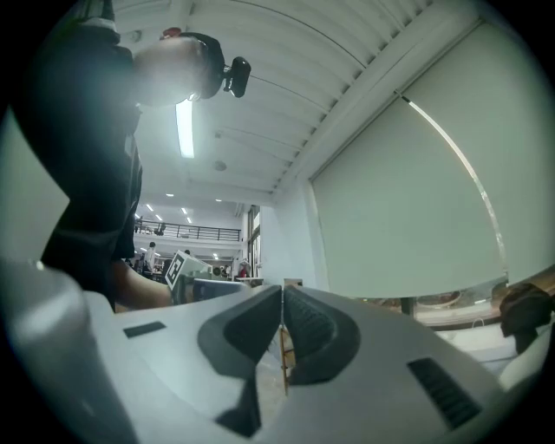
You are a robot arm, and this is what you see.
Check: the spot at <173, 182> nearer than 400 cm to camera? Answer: yes
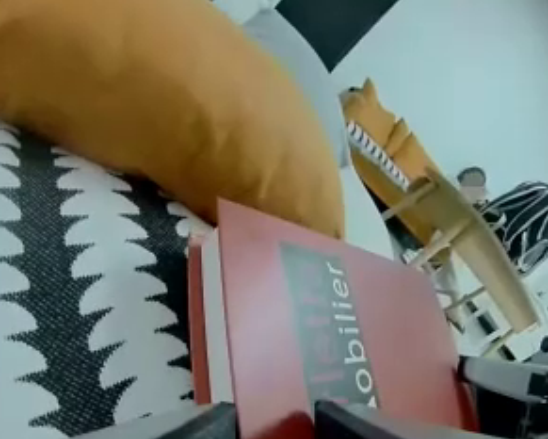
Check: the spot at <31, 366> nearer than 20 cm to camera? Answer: yes
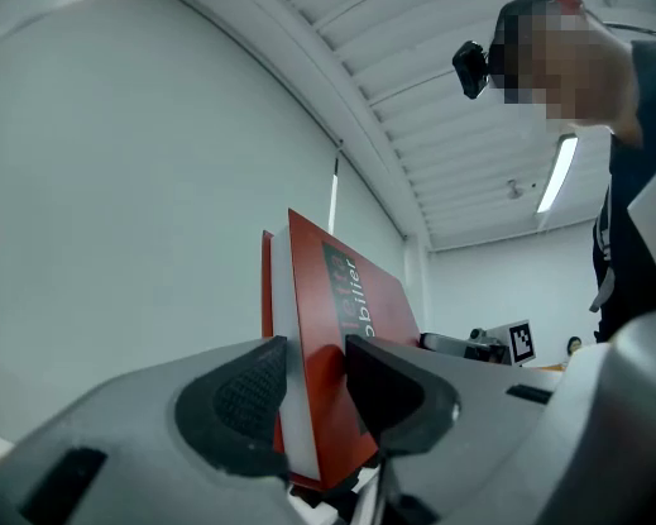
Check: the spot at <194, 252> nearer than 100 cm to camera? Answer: yes
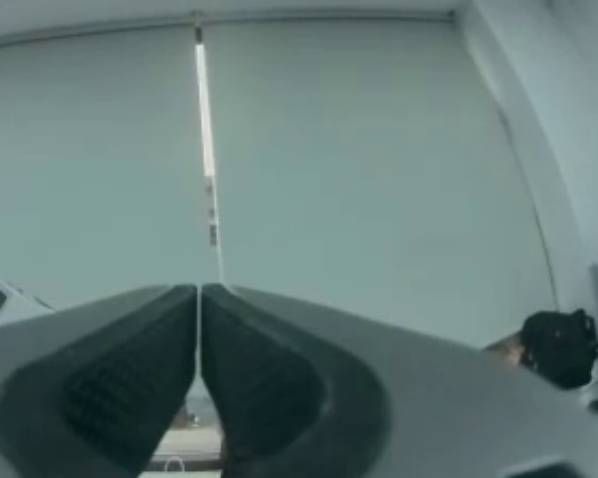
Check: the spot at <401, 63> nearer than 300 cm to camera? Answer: yes
